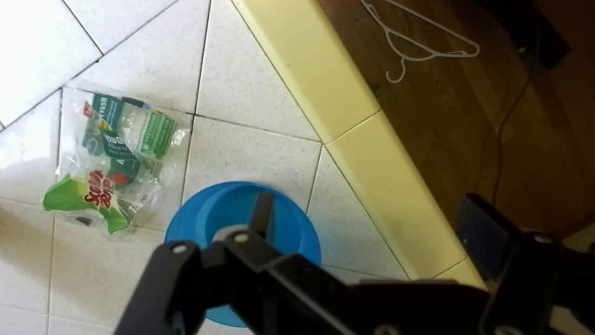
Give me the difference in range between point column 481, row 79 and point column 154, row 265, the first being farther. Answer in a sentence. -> Point column 481, row 79 sits deeper in the scene than point column 154, row 265, by 101.7 centimetres.
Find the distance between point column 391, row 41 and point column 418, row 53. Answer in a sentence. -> The distance from point column 391, row 41 to point column 418, row 53 is 9.6 centimetres.
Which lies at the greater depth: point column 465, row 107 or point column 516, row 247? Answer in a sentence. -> Of point column 465, row 107 and point column 516, row 247, the one farther from the camera is point column 465, row 107.
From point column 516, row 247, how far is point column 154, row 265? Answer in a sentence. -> Point column 516, row 247 and point column 154, row 265 are 11.4 centimetres apart.
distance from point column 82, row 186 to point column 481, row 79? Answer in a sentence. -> Point column 481, row 79 lies at a distance from point column 82, row 186 of about 118.2 centimetres.
